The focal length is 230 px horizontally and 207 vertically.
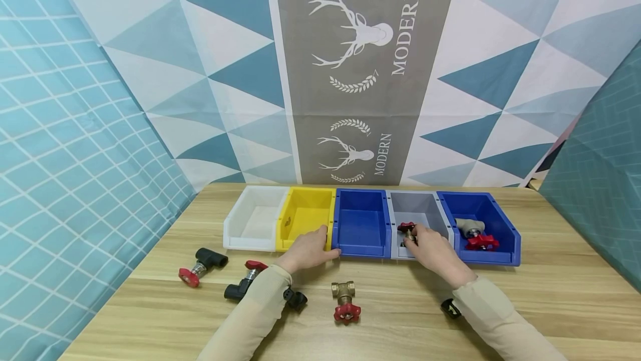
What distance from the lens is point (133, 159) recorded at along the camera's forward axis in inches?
21.94

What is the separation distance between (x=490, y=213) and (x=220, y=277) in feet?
1.99

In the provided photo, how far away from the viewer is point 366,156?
0.64m

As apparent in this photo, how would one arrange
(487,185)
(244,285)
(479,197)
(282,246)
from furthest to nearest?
(487,185), (479,197), (282,246), (244,285)

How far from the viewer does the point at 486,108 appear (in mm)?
525

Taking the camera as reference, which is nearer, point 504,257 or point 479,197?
point 504,257

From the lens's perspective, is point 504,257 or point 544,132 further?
point 544,132

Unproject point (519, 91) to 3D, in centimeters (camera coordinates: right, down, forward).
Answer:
(41.0, -20.9, 49.4)

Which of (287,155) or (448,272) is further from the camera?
(287,155)

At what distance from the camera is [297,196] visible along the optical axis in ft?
2.02

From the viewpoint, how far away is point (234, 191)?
29.25 inches

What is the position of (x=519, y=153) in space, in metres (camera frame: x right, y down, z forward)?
(0.498, -0.077, 0.598)

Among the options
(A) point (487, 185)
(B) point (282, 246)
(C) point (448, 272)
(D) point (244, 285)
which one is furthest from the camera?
(A) point (487, 185)

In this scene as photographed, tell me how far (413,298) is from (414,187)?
366mm

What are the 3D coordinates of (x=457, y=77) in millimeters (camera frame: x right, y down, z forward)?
(272, -235, 480)

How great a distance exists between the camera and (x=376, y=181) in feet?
2.32

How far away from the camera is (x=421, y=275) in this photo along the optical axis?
0.47 m

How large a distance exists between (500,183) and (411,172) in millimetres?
263

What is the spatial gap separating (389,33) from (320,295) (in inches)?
22.06

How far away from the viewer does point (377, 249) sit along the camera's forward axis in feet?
1.59

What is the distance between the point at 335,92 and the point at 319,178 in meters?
0.30

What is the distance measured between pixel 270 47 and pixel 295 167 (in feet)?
1.12

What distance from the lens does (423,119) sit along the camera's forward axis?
21.63 inches
